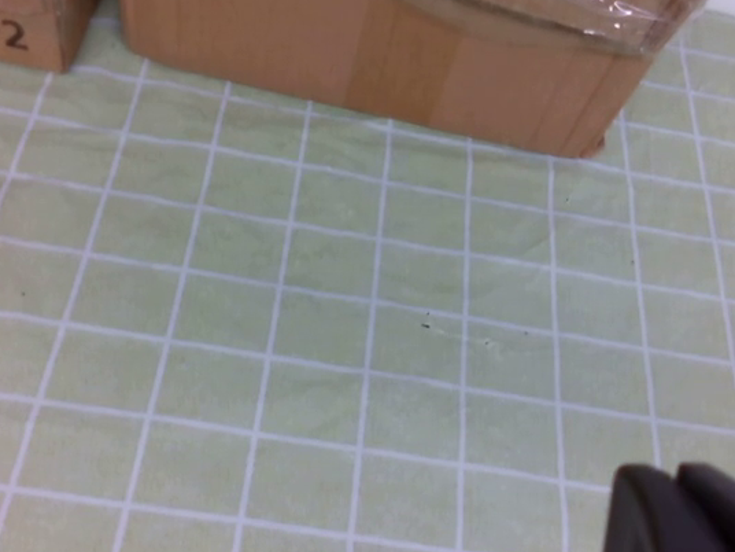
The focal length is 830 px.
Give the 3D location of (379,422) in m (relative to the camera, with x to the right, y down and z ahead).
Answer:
(0.006, 0.071, 0.400)

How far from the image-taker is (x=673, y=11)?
40.7 cm

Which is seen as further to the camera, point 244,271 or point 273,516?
point 244,271

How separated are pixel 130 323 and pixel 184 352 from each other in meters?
0.030

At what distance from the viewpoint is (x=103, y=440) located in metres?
0.371

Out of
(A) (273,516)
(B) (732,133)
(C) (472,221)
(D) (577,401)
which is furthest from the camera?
(B) (732,133)

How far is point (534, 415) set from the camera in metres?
0.418

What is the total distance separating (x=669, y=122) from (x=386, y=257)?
0.226 metres

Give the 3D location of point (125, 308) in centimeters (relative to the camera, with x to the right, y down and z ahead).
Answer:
(-11.9, 1.6, 40.6)

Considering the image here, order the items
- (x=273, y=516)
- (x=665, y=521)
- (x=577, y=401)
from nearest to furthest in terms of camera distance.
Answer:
(x=665, y=521), (x=273, y=516), (x=577, y=401)

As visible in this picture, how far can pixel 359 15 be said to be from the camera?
442 mm

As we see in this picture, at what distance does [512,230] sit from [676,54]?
209 millimetres

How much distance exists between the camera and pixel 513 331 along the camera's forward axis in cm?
44.2

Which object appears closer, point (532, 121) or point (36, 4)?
point (36, 4)

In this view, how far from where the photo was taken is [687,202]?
0.515 metres

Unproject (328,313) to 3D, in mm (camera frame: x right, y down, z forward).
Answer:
(-20, 19, 426)

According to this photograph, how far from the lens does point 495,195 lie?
48.9 centimetres

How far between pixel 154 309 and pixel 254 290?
5.1 centimetres

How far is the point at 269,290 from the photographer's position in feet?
1.401

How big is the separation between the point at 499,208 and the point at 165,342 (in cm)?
20.7

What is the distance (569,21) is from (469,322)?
0.157 meters

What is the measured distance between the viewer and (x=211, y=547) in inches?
14.02
